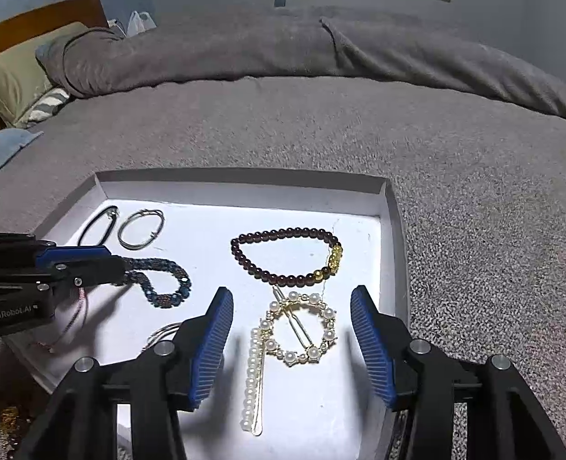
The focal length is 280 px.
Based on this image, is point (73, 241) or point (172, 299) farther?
point (73, 241)

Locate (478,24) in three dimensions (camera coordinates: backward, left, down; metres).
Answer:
(-1.293, -1.456, -1.535)

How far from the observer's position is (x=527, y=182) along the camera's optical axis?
220mm

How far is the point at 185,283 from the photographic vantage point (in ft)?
0.582

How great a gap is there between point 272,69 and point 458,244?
527 millimetres

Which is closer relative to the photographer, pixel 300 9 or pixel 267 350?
pixel 267 350

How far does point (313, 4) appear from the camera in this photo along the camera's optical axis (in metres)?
1.555

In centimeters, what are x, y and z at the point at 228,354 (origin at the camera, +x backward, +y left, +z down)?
(-14.0, 3.0, 6.7)

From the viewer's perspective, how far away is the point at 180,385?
0.065 m

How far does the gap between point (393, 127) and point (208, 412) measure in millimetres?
350

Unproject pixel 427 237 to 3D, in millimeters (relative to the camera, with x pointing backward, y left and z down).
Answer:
(-186, -105, 6)

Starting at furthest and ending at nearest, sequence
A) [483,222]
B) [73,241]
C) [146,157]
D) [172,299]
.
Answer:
[146,157] > [73,241] > [483,222] > [172,299]

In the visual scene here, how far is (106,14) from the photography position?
1.139m

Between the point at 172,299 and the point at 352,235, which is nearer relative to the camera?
the point at 172,299

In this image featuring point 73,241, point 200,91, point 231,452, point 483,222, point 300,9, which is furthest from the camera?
point 300,9

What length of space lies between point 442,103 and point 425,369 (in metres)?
0.470

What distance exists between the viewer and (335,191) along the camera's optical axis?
199 mm

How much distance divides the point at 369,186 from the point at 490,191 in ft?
0.466

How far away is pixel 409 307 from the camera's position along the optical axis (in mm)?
112

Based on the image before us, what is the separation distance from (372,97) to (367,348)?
0.423m

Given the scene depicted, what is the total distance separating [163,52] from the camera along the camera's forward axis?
606 millimetres

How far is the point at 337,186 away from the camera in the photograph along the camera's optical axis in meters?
0.196

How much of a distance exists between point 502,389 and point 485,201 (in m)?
0.212
